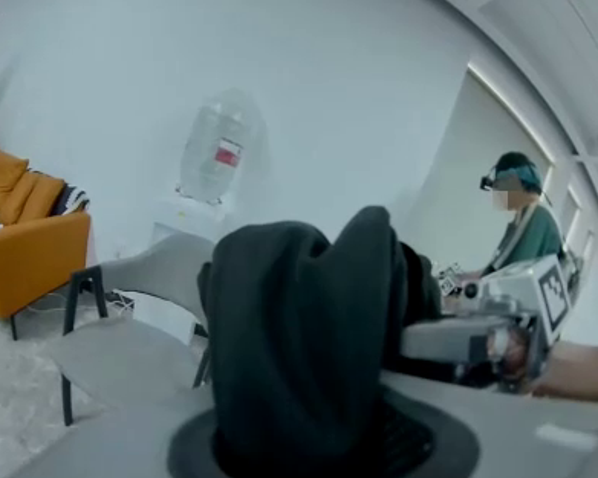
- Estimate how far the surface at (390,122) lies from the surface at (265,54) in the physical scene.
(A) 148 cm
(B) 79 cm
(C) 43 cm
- B
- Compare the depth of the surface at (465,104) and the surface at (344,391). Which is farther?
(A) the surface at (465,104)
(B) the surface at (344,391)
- A
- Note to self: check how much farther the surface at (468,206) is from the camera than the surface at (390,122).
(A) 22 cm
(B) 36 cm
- A
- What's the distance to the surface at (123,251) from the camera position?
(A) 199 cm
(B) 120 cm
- B
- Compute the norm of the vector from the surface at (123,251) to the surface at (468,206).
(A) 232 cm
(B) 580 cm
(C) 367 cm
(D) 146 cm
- A
